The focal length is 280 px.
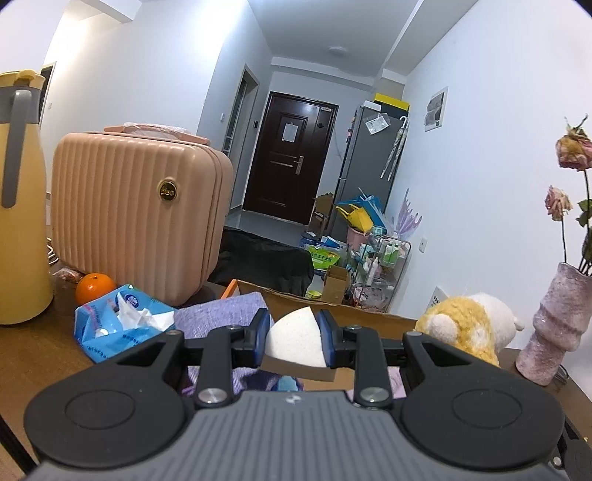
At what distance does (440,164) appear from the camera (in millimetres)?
1638

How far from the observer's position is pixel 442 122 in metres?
1.66

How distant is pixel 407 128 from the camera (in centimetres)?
256.7

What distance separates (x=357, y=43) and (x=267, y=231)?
2912 millimetres

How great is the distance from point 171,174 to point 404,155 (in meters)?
2.69

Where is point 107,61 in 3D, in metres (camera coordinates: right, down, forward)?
(-2.189, -2.173, 2.106)

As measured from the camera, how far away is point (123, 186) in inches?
12.42

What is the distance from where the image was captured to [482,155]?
111.3cm

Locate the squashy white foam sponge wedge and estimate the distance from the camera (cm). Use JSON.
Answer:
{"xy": [293, 339], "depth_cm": 13.6}

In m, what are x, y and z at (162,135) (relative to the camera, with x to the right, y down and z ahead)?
(-0.198, -0.168, 0.360)

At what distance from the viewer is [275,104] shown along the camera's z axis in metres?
4.22

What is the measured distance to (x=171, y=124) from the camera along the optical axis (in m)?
2.31

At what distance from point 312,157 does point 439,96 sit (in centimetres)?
287.7

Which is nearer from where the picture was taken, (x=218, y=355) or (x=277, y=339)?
(x=218, y=355)

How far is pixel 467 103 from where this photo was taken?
4.253ft

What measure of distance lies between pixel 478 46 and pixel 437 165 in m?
0.94

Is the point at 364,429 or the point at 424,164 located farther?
the point at 424,164

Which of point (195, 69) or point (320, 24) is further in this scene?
point (320, 24)
